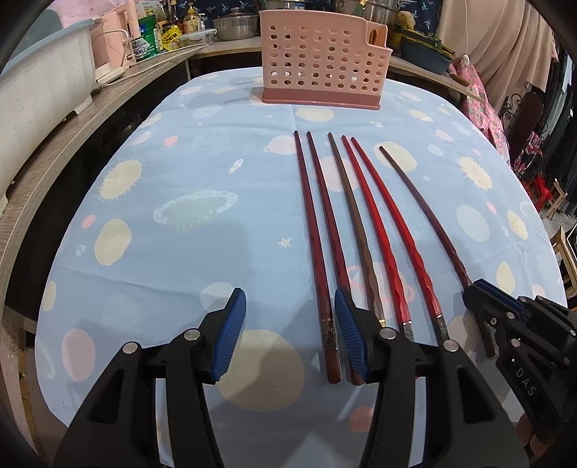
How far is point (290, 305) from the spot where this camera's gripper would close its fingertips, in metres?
0.010

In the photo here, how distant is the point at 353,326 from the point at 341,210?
106 millimetres

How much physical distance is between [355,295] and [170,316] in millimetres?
121

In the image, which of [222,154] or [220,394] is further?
[222,154]

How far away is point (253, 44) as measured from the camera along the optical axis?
1.660ft

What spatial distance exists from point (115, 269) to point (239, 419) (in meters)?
0.145

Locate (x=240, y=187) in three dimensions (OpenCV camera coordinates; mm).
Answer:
(-42, -40, 184)

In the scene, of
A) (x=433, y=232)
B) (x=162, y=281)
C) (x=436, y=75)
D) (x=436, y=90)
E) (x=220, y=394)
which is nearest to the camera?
(x=220, y=394)

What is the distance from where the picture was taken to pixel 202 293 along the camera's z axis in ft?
0.437

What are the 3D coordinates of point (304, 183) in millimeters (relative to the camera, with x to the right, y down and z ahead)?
(13, -42, 186)

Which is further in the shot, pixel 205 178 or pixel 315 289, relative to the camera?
pixel 205 178

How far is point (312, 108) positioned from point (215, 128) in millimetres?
133

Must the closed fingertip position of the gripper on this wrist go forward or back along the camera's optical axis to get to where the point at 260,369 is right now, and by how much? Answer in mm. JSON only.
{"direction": "back", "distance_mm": 22}

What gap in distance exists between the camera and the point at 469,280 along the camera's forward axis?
0.445 ft

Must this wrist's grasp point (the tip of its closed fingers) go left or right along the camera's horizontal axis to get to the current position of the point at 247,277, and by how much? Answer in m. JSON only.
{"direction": "left", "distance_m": 0.027}

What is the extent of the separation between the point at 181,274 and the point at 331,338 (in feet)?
0.354

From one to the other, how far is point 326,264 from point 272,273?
0.037m

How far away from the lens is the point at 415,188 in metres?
0.191

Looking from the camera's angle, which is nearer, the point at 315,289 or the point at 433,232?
the point at 315,289

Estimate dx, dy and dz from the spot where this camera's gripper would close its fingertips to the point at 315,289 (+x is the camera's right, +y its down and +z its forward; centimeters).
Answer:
(1.6, 0.1, 0.7)

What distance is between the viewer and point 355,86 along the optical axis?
25.9cm

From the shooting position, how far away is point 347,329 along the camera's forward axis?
94 mm

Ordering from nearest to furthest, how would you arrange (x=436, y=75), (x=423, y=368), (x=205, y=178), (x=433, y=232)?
1. (x=423, y=368)
2. (x=433, y=232)
3. (x=205, y=178)
4. (x=436, y=75)

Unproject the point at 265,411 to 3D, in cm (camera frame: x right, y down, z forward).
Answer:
(-1.3, 10.1, 9.4)

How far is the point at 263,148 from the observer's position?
0.703 feet

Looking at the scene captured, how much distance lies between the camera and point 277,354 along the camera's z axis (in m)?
0.114

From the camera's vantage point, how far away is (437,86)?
59.1cm
